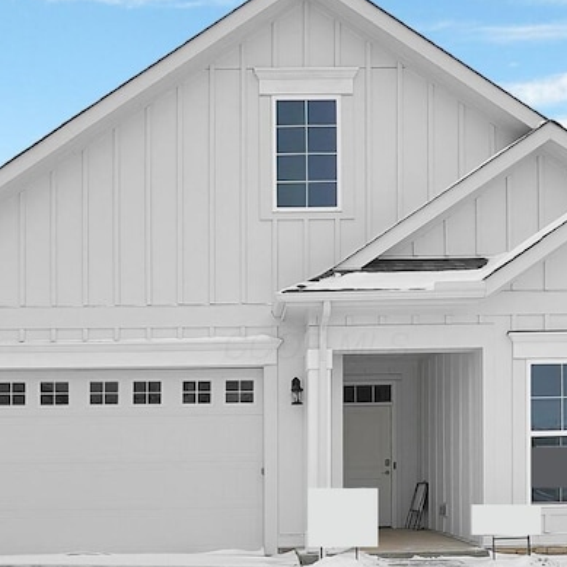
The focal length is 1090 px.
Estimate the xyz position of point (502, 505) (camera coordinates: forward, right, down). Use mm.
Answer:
(12296, 2501, 2532)

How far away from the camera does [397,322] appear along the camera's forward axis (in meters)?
12.8

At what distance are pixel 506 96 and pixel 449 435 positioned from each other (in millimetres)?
4447

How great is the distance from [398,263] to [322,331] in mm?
1455

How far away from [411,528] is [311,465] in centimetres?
321

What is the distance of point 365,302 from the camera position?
1231 centimetres

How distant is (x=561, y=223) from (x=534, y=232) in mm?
1658

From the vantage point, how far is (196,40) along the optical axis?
45.7 feet

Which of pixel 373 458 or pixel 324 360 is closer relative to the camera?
pixel 324 360

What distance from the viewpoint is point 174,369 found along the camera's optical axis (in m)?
13.9

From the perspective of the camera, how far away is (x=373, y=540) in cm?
1200

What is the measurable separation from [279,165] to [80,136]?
2.52 metres

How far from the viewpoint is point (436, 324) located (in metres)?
12.7

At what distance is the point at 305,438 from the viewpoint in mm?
13506

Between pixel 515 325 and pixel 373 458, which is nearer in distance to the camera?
pixel 515 325

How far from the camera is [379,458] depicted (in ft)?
51.5

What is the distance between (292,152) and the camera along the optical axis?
14.3 metres

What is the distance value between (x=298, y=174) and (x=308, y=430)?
3.42 m

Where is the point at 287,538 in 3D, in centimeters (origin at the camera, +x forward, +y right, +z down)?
(1357, 5, 321)

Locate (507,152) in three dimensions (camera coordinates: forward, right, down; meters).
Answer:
(13.49, 2.77, -1.62)
